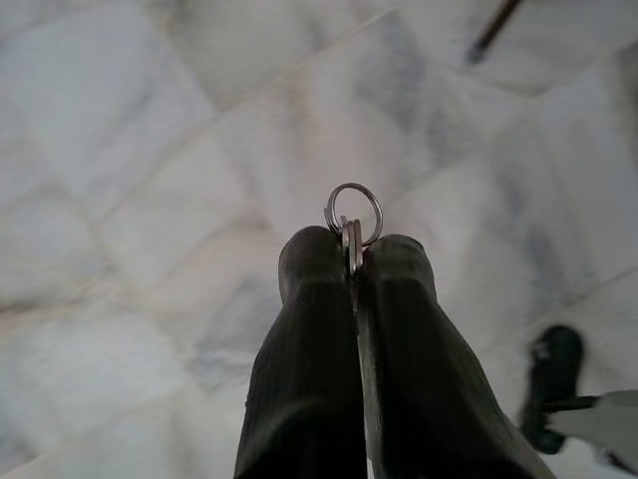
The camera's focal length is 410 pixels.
What distance is the surface at x=333, y=97 from the camera at? I need it in cm.
Answer: 64.9 centimetres.
What distance is the surface at x=203, y=244 from the camera at? I need it in cm.
Answer: 65.4 centimetres.
what depth is the surface at x=146, y=153 at
I need it in cm.
Answer: 66.9 centimetres.
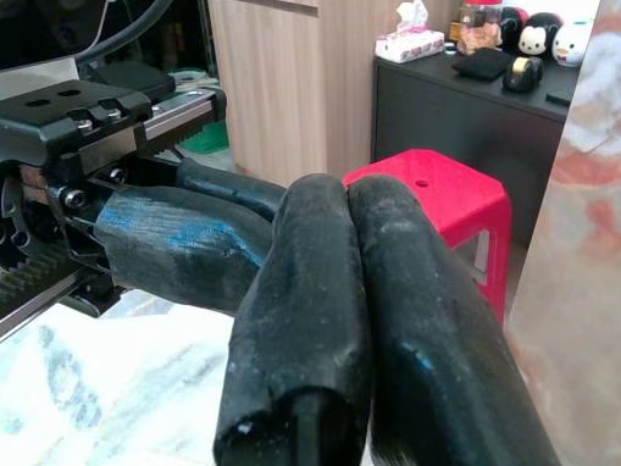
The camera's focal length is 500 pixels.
What distance is the surface at x=249, y=458 from the camera at? I need it in cm.
Answer: 6.0 centimetres.
What distance is the surface at x=495, y=454 from the camera at? I need it in cm.
Answer: 6.2 centimetres.
what depth is the surface at x=62, y=443 at
I need it in cm.
Answer: 95.2 centimetres.
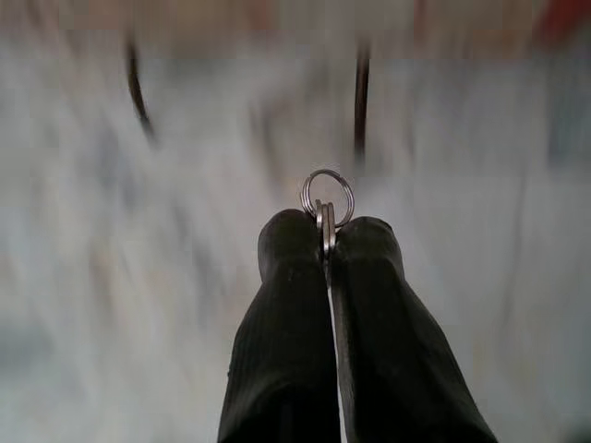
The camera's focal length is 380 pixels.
What distance is the surface at x=275, y=145 from the camera at? I need it in cm.
Answer: 77.1 centimetres.
What distance is the surface at x=1, y=41 from the camera at? I need it in cm.
Answer: 97.8 centimetres.
what depth is the surface at x=226, y=120 at
I need it in cm.
Answer: 80.2 centimetres.
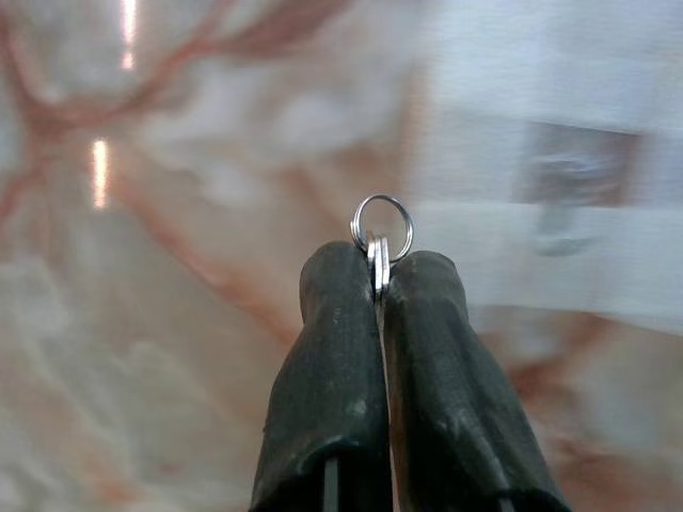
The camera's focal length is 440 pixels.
What distance is the surface at x=544, y=41 from the camera at? I need it in cm.
Answer: 11.4 centimetres.
What distance is the surface at x=206, y=134 from the camera at? I need it in cm.
Answer: 13.9 centimetres.
what depth is the surface at x=459, y=297 at
I need it in cm.
Answer: 7.9 centimetres.
